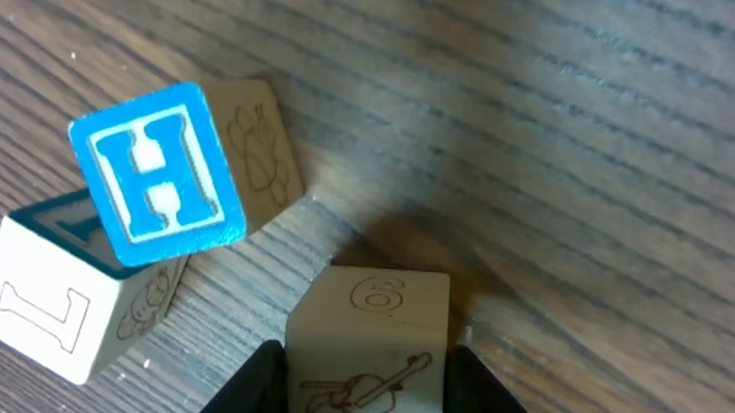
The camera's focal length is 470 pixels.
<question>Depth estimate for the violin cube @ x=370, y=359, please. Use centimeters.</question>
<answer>About 9 cm.</answer>
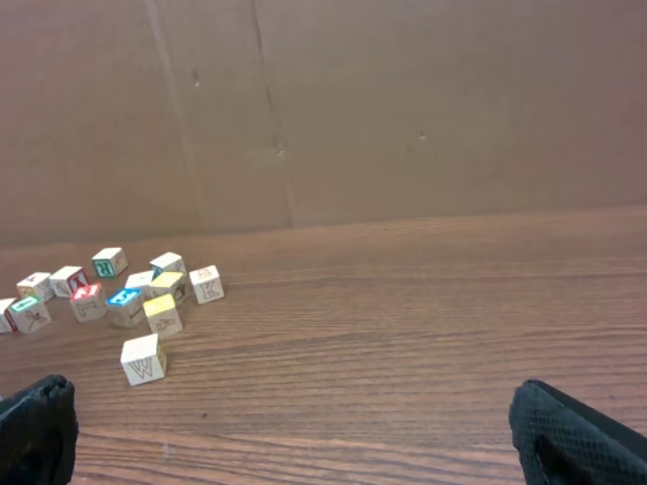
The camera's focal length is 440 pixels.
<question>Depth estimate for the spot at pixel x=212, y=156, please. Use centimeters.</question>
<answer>About 63 cm.</answer>
